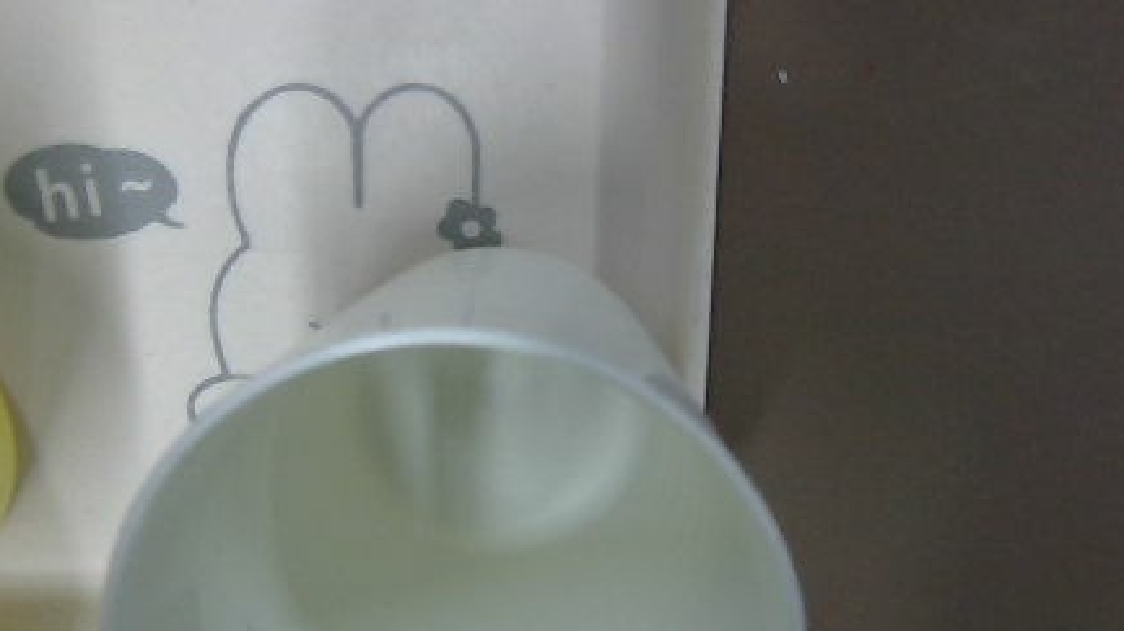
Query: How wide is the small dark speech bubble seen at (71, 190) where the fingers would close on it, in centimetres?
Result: 1.5 cm
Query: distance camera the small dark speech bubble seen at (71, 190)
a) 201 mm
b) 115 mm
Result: a
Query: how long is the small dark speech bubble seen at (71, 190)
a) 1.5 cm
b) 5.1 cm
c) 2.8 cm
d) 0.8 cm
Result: c
